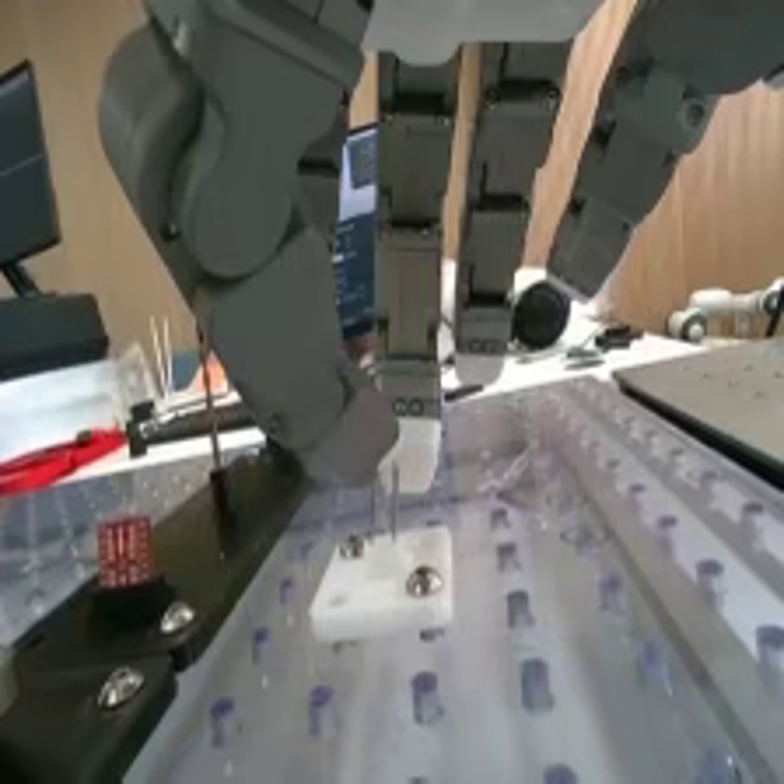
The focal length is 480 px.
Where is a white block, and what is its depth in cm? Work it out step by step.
Position in the image: (376, 603)
Edge pixels: (317, 597), (448, 573)
Size in pixels = √((448 − 317)² + (597 − 573)²) = 133 px
Actual size ≈ 3.7 cm
Depth = focal length × actual size / size in pixels = 480 × 3.7 / 133 = 13.4 cm
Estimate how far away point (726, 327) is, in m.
2.28
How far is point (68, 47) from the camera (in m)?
2.67
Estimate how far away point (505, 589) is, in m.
0.13
